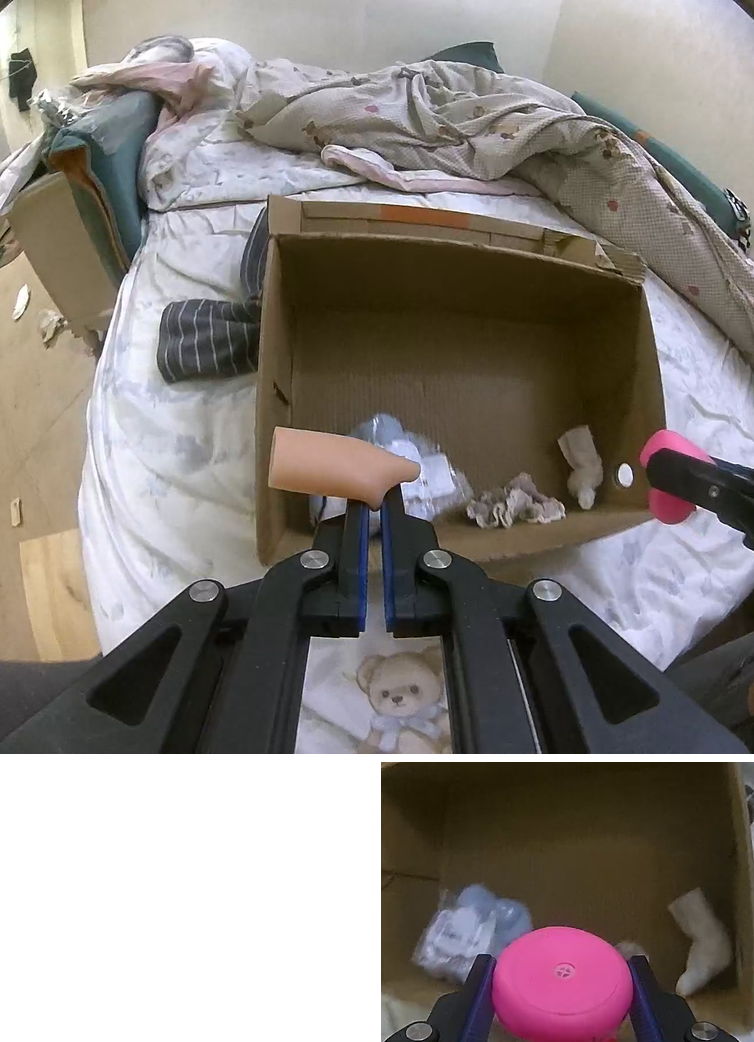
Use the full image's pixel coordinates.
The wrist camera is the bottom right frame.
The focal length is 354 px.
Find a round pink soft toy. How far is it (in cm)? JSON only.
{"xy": [564, 986], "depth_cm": 10.2}
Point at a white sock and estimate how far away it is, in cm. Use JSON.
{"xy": [704, 944], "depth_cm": 22.5}
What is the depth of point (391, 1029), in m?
0.322
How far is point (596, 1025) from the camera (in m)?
0.095
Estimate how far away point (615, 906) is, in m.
0.277
